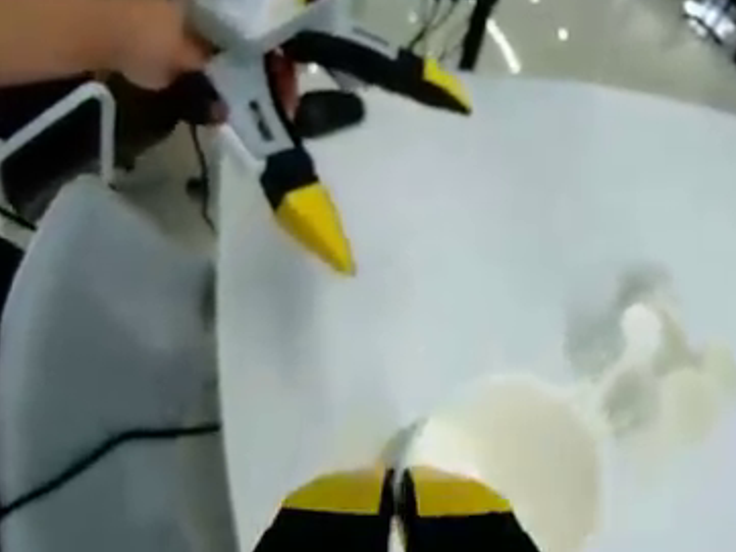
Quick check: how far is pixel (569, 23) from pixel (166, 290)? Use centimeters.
333.4 cm
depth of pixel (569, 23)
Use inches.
100.3 in
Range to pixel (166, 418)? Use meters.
0.311 m
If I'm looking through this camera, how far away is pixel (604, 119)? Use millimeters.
569 mm
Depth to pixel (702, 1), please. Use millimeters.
2897 mm
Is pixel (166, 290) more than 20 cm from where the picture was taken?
yes
